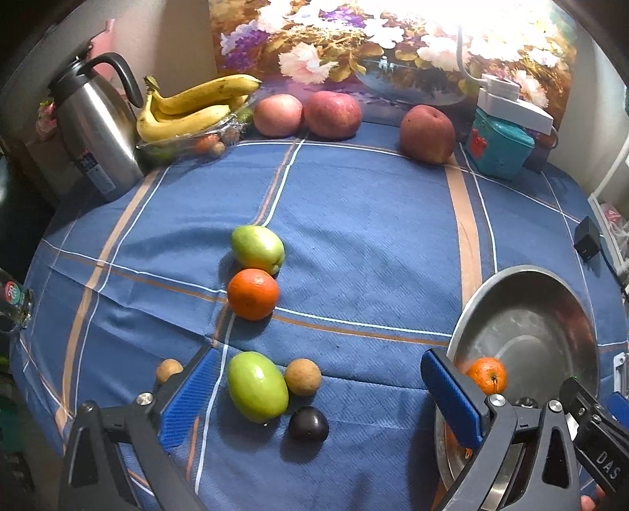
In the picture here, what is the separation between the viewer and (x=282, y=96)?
0.868ft

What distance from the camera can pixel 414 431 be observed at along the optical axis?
0.142m

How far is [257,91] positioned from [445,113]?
293 mm

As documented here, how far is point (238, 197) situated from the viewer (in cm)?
25.2

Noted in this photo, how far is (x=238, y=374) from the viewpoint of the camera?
140mm

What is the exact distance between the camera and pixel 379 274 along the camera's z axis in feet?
0.653

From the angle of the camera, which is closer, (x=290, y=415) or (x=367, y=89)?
(x=290, y=415)

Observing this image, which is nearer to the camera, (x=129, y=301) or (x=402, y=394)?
(x=402, y=394)

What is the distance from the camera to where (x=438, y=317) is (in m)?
0.179

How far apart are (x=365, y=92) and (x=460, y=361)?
35.9cm

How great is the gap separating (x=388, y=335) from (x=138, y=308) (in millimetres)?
239

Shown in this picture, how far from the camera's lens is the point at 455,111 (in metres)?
0.256

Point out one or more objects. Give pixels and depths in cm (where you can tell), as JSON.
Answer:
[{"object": "bananas", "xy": [189, 108], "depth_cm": 25.5}, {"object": "blue cloth", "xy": [374, 236], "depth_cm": 21.3}, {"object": "kettle", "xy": [98, 130]}, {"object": "dark plum", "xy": [309, 423], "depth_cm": 13.6}, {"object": "green fruit", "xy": [258, 385], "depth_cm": 13.6}, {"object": "orange", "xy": [252, 294], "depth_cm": 16.6}]

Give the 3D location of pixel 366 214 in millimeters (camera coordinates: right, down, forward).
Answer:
(47, -60, 226)

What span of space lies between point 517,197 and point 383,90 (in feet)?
0.804

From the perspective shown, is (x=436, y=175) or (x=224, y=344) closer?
(x=224, y=344)

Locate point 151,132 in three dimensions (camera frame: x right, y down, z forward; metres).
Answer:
(-0.245, -0.211, 0.244)

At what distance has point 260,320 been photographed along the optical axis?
7.41 inches
